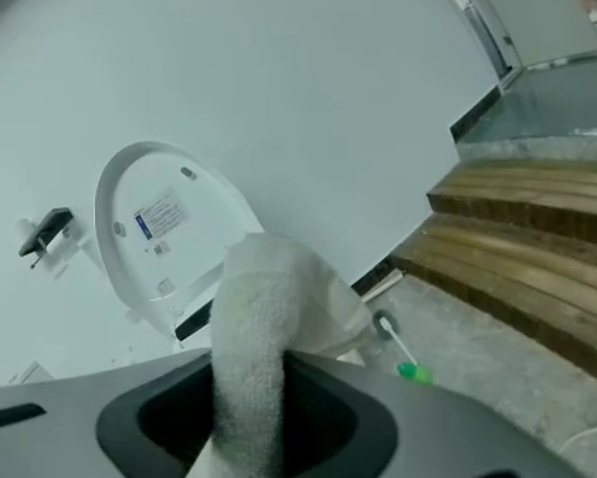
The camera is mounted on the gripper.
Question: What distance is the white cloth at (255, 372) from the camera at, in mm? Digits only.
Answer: 76

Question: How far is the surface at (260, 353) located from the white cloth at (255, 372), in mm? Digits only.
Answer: 8

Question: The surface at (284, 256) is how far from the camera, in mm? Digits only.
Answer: 109

